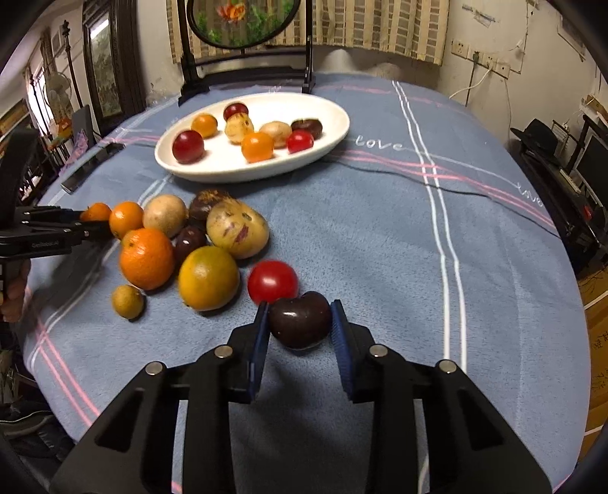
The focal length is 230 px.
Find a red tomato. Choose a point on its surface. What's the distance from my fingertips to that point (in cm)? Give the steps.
Where the fingertips would meet: at (302, 312), depth ≈ 12.9 cm
Red tomato: at (273, 282), depth ≈ 12.6 cm
Ahead = object depth - fingertip depth = 12.6 - 12.9 = -0.3 cm
Right of the fingertips ≈ -1.6 cm
Down from the fingertips ≈ -1.8 cm
Distance = sqrt(ahead^2 + right^2 + down^2) = sqrt((-0.3)^2 + (-1.6)^2 + (-1.8)^2) = 2.4 cm
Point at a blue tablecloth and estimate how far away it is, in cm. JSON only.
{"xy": [361, 236], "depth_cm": 17.9}
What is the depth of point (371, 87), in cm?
45.5
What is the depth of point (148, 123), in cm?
40.6
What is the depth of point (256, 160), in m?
0.23
